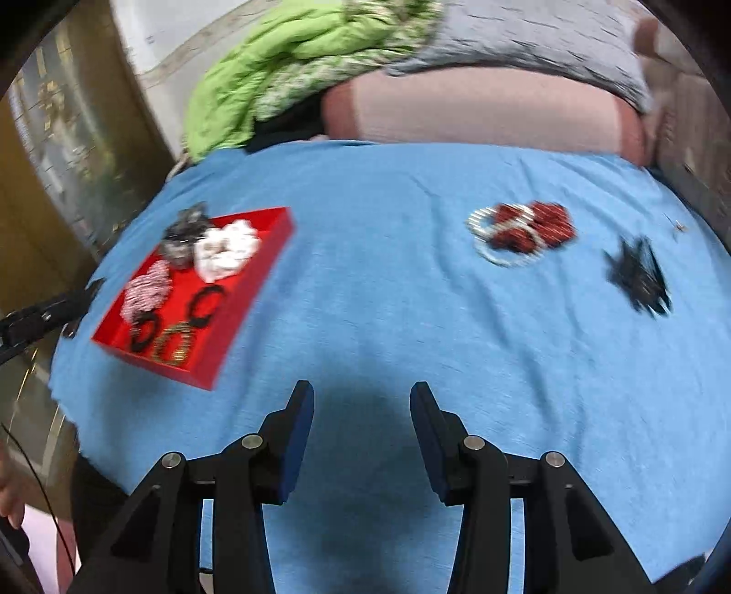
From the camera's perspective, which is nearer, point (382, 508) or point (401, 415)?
point (382, 508)

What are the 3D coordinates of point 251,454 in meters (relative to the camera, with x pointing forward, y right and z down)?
(0.070, -0.032, 0.041)

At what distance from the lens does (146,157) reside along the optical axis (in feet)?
2.619

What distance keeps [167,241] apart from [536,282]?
457 mm

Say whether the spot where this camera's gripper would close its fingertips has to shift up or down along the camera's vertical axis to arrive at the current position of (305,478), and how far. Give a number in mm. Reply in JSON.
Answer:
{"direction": "down", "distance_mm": 70}

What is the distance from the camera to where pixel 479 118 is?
1.438ft

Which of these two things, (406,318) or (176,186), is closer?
(406,318)

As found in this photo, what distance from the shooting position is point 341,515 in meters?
0.140

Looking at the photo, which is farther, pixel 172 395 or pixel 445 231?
pixel 445 231

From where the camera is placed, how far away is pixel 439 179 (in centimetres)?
36.7

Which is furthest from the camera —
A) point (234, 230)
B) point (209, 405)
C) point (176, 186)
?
point (176, 186)

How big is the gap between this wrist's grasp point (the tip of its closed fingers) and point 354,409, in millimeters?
62

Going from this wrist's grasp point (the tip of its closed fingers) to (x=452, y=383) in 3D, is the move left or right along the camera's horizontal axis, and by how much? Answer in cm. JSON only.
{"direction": "right", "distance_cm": 6.3}

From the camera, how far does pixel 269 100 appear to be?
0.540 meters

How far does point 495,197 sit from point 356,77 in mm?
459

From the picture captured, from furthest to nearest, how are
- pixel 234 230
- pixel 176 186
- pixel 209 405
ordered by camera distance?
pixel 176 186
pixel 234 230
pixel 209 405

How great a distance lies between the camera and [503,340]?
19.4 cm

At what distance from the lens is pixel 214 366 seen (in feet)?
0.716

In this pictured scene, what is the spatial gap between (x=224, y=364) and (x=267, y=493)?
7.52 inches

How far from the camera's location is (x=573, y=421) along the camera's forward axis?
14.0cm

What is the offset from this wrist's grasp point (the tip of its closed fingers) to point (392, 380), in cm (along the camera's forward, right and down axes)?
(6.5, 2.1, 1.0)

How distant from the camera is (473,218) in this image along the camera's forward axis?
0.287 metres

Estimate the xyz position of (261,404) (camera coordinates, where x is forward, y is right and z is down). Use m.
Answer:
(0.198, -0.076, 0.068)

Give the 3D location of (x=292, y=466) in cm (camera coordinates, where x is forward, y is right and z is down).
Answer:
(7.8, -2.2, 4.8)

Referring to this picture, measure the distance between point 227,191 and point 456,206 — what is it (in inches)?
18.01

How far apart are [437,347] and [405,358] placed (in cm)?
2.5

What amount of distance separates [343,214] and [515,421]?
0.993ft
